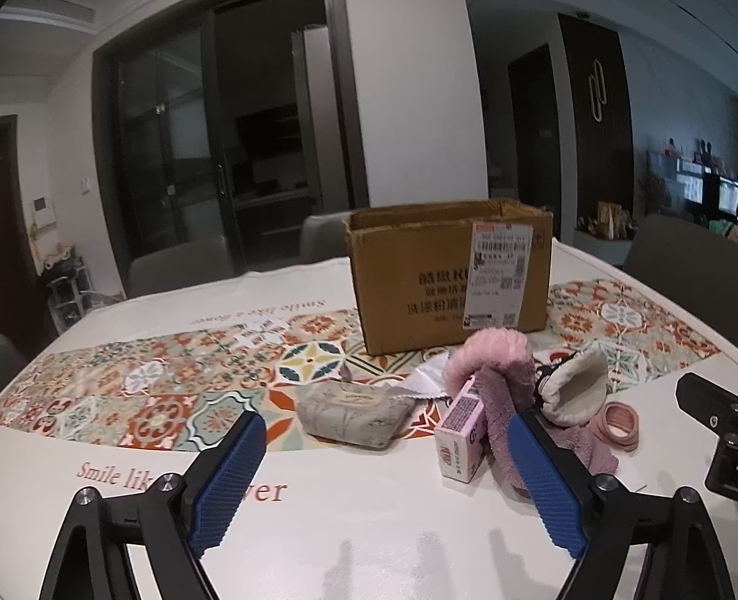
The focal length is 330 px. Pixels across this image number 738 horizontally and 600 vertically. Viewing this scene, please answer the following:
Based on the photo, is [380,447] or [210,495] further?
[380,447]

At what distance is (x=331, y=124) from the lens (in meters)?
1.488

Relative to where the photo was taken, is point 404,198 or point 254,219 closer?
point 404,198

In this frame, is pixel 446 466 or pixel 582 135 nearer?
pixel 446 466

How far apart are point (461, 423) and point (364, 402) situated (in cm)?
10.9

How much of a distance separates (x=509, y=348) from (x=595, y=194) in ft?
8.980

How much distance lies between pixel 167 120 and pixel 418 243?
1846mm

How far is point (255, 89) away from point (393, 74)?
86.28 inches

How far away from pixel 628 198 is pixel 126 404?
3.297 m

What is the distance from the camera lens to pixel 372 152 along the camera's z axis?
1.427 meters

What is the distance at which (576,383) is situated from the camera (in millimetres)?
242

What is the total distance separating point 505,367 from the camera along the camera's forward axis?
23.3 cm

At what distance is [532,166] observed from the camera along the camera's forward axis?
2.932 metres

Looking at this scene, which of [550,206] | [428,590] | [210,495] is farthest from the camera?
[550,206]

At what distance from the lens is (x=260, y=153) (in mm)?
3373

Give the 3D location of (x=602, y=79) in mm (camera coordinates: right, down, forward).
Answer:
(1797, -1819, 1704)

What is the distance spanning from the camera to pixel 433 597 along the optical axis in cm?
13.2

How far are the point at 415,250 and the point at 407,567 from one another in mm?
281

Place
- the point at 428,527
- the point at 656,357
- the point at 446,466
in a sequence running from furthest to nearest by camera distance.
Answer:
the point at 656,357 → the point at 446,466 → the point at 428,527

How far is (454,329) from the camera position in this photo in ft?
1.227

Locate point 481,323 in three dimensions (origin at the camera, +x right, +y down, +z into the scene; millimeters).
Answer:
(132, 26, 372)

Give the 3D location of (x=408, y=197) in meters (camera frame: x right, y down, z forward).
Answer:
(0.181, -0.483, 1.510)

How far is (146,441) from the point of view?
0.917 ft
